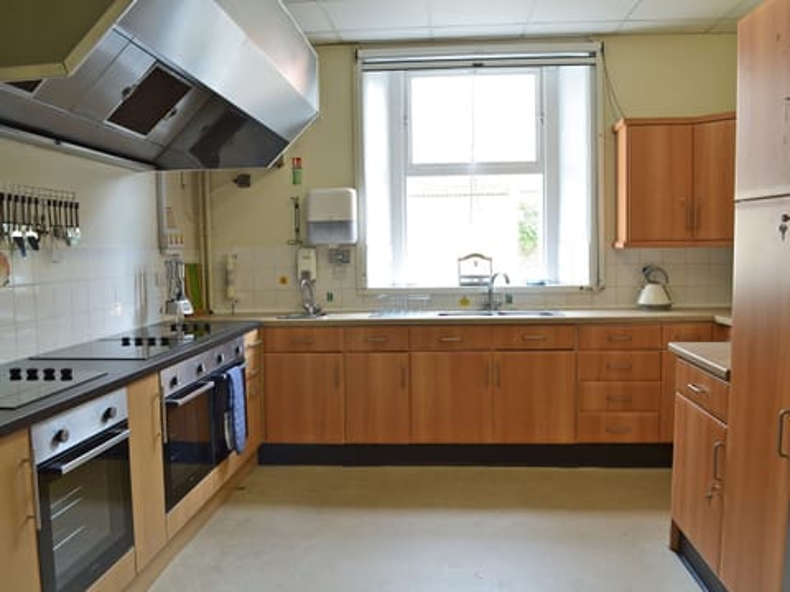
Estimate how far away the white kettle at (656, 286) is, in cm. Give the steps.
Opposite edges: (654, 264), (654, 309)
Real size ≈ 28.9 cm
Apparent size = 309 - 264 = 45 px
Focal length ≈ 620 px
Distance from the camera = focal length · real size / apparent size = 620 · 28.9 / 45 = 398.2 cm
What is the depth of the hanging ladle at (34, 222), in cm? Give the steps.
Opposite edges: (35, 197), (32, 249)
Real size ≈ 21.3 cm
Apparent size = √((35 - 32)² + (249 - 197)²) = 52 px
Distance from the camera = focal length · real size / apparent size = 620 · 21.3 / 52 = 254.0 cm
